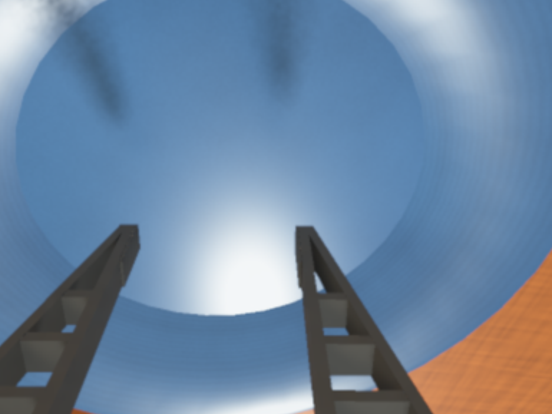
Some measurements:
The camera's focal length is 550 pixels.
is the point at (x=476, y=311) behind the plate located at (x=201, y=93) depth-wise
Yes

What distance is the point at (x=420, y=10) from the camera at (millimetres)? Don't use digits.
One hundred fourteen millimetres

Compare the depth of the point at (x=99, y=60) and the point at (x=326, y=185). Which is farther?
The point at (x=326, y=185)

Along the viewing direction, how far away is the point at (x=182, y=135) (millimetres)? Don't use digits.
One hundred twenty-nine millimetres

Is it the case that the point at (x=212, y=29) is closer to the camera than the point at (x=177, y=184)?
Yes

